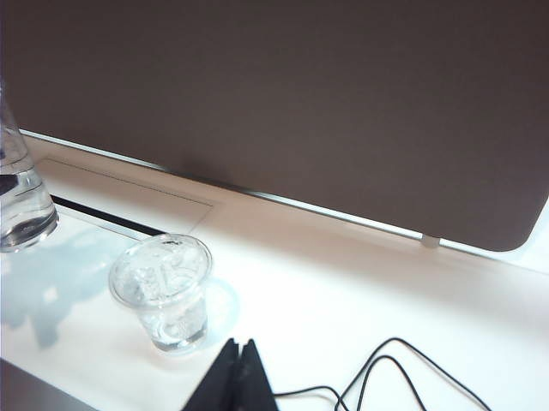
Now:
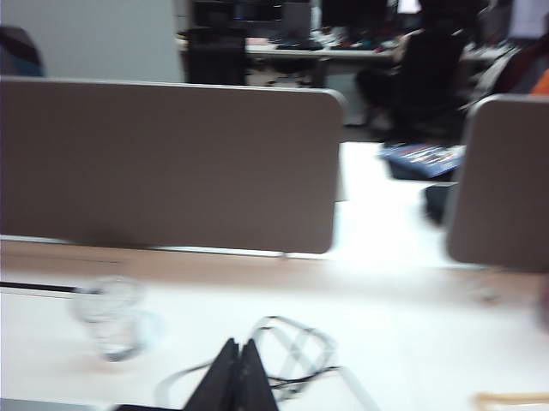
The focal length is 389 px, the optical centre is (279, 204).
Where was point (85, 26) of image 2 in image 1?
out of view
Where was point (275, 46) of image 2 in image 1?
out of view
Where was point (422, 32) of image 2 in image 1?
out of view
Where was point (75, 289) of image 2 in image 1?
[152, 231]
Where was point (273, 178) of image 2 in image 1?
[445, 119]
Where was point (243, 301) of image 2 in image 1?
[359, 302]
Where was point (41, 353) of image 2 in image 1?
[91, 310]
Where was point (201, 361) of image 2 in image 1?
[282, 387]
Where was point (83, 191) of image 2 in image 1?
[175, 107]
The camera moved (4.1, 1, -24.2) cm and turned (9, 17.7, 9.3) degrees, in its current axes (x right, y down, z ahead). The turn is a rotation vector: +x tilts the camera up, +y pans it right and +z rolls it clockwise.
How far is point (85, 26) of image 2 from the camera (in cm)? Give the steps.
Match in image 1: out of view, so can't triangulate
Depth by eye ≈ 169.5 cm
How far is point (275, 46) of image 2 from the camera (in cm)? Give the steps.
Match in image 1: out of view, so can't triangulate
Depth by eye ≈ 362.3 cm
